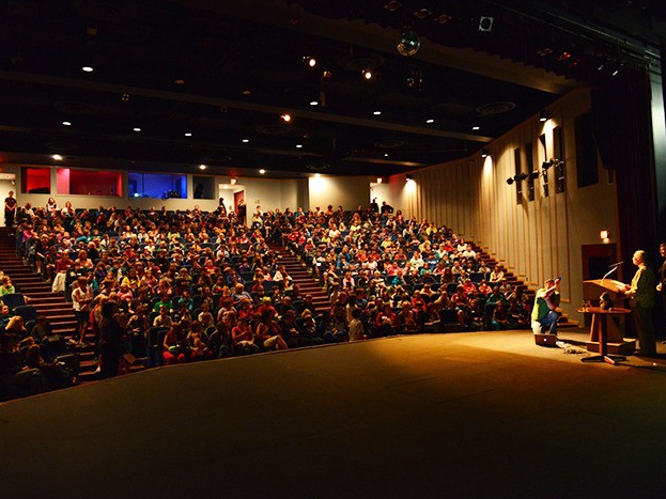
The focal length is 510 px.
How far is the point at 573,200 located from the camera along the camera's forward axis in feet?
34.7

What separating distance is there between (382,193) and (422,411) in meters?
17.6

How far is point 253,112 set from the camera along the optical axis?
12.8 metres

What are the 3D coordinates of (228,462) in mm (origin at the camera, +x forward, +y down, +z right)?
(2769, 1162, -573)

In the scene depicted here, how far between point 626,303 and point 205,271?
7.52 metres

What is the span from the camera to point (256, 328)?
741cm

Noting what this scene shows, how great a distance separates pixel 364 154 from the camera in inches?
646

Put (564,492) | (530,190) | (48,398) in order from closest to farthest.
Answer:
(564,492)
(48,398)
(530,190)

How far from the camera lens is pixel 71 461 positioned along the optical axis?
9.31ft

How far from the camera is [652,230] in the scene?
7.48 metres

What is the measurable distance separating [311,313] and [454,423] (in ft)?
19.1

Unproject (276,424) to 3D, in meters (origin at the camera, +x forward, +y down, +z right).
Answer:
(3.44, 1.19, -0.38)

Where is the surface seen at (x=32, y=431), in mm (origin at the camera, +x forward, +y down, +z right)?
(3454, 1251, -2068)

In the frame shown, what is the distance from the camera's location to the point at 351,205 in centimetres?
2017

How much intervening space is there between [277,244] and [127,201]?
6.20 metres

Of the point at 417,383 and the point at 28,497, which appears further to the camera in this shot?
the point at 417,383

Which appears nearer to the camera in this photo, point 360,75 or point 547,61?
point 547,61

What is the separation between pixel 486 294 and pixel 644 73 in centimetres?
519

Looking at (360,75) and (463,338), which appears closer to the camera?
(463,338)

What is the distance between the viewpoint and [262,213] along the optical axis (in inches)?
780

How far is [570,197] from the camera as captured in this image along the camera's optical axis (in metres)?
10.7

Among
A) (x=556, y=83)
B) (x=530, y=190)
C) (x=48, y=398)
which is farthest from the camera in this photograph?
(x=530, y=190)

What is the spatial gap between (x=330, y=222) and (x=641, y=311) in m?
11.9
